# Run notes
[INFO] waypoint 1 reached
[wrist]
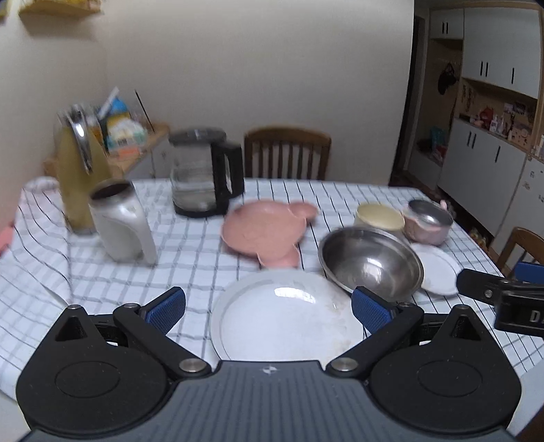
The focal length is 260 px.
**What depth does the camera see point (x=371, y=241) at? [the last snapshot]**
487 millimeters

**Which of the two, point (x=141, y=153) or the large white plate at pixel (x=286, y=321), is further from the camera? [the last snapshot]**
point (x=141, y=153)

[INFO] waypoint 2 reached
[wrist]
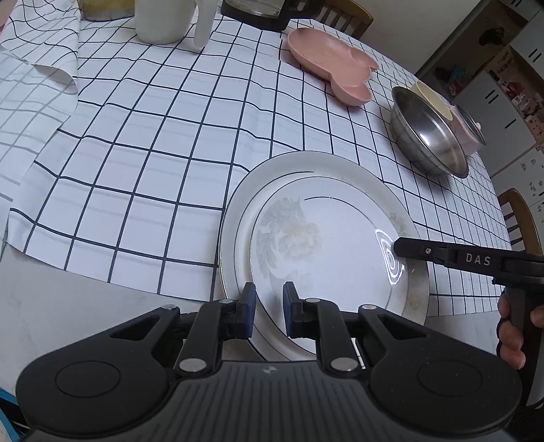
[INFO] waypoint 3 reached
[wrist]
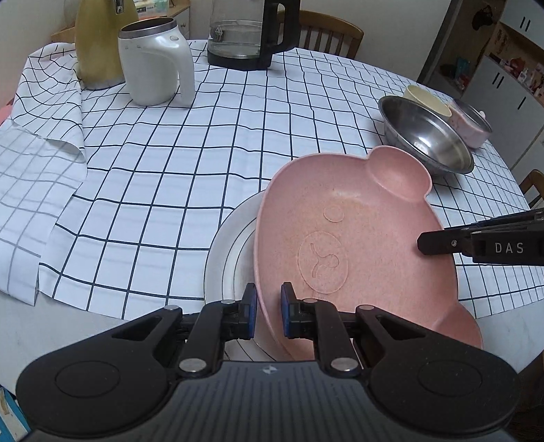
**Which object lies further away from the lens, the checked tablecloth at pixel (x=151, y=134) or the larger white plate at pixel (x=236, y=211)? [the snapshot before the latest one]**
the checked tablecloth

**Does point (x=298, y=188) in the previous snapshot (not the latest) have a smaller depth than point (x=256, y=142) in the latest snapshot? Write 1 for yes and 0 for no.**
1

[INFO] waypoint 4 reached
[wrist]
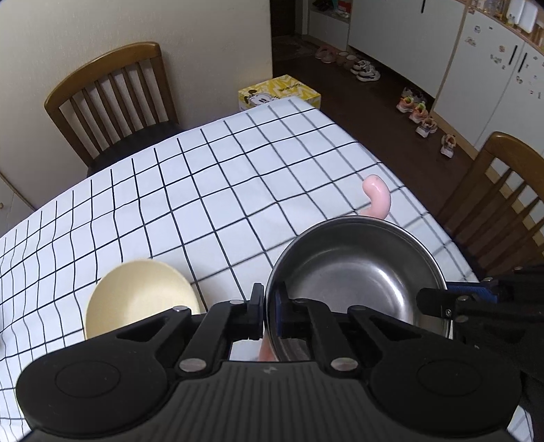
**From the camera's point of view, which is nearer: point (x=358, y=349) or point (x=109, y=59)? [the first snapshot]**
point (x=358, y=349)

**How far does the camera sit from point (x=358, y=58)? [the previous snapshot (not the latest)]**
1160 millimeters

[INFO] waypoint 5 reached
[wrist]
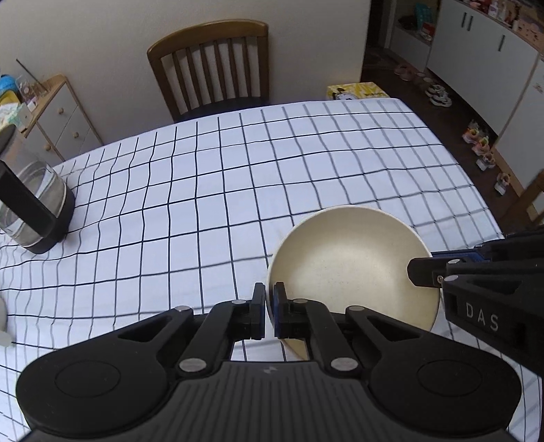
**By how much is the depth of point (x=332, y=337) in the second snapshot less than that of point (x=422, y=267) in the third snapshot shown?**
119 millimeters

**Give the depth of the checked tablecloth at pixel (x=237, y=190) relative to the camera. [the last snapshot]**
343 millimeters

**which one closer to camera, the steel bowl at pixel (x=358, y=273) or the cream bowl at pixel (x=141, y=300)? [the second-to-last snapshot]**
the steel bowl

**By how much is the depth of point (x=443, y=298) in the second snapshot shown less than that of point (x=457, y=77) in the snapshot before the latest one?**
906 millimeters

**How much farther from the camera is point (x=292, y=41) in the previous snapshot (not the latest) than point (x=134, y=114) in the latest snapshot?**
1306 millimeters

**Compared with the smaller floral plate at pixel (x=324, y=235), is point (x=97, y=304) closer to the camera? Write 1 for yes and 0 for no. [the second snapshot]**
1

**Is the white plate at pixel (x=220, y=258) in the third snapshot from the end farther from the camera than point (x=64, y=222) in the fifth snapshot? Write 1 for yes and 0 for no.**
0

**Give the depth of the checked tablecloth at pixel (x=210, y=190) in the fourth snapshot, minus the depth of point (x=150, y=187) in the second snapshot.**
115 millimeters

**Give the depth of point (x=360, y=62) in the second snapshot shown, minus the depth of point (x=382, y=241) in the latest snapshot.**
269 millimeters

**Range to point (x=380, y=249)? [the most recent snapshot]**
176 millimeters

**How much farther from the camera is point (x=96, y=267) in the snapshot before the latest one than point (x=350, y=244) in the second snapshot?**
47 millimeters

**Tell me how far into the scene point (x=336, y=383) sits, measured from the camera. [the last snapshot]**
52 millimeters

